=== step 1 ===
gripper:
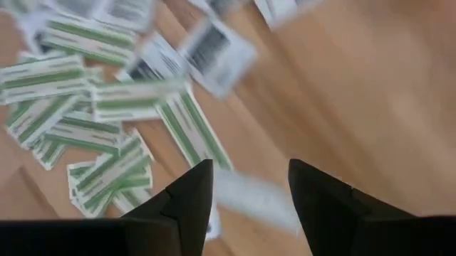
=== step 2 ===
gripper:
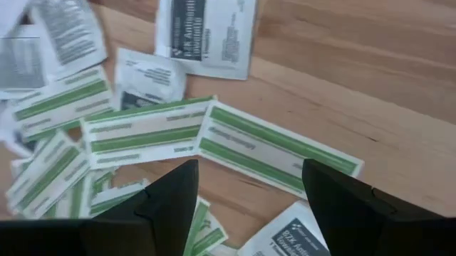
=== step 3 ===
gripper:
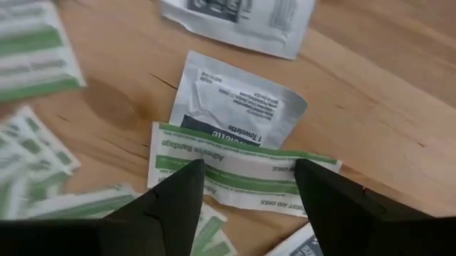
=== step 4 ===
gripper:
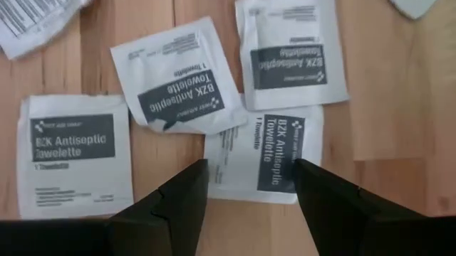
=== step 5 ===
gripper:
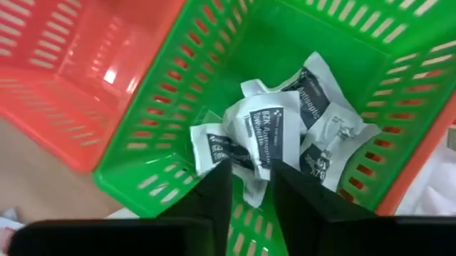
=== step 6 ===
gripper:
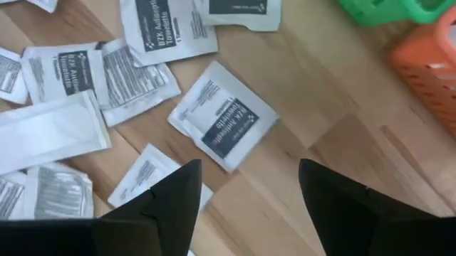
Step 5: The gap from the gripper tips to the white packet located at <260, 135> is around 22 millimetres.
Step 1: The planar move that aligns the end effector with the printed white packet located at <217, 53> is 23 millimetres left and 47 millimetres up.
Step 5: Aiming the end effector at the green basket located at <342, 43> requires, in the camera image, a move up.
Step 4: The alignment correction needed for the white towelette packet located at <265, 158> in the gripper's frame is 6 millimetres right and 2 millimetres up.
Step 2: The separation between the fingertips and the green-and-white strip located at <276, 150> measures 28 millimetres.
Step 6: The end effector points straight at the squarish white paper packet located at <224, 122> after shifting 16 millimetres left and 5 millimetres up.
